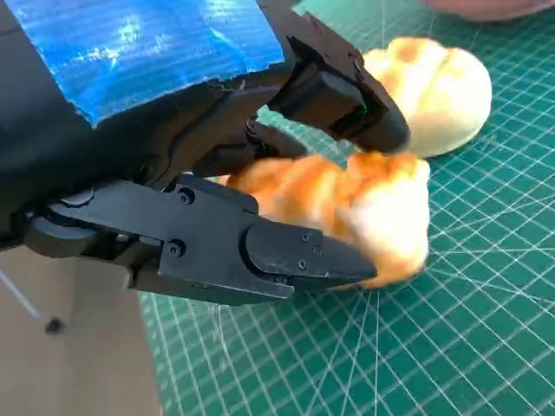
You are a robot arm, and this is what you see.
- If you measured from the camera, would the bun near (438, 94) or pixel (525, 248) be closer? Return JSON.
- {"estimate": "pixel (525, 248)"}
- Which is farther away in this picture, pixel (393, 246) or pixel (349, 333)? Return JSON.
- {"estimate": "pixel (349, 333)"}
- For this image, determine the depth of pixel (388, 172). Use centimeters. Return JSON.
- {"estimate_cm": 13.4}
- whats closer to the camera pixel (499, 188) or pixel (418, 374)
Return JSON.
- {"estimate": "pixel (418, 374)"}
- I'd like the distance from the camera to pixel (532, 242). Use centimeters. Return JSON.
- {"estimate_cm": 14.2}
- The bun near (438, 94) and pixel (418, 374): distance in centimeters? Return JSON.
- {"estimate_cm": 13.1}
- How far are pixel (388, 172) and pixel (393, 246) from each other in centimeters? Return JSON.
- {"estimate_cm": 3.0}
